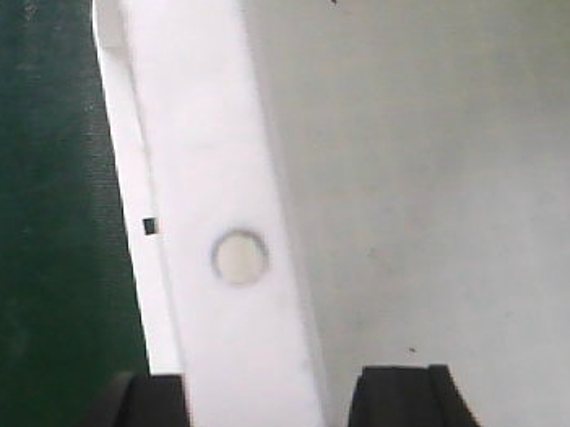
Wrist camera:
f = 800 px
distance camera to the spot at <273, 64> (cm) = 34
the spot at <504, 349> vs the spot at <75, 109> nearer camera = spot at <504, 349>
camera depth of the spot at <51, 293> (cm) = 34
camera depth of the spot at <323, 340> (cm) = 32
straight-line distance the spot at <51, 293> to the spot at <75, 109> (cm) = 8
